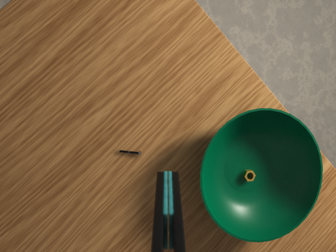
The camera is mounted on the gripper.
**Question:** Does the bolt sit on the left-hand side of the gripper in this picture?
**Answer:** Yes

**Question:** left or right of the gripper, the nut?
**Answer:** Right

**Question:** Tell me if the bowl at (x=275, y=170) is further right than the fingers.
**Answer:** Yes

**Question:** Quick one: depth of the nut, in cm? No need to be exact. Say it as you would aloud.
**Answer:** Thirty-eight centimetres

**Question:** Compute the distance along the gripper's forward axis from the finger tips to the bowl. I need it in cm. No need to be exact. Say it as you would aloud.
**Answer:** Twenty-two centimetres

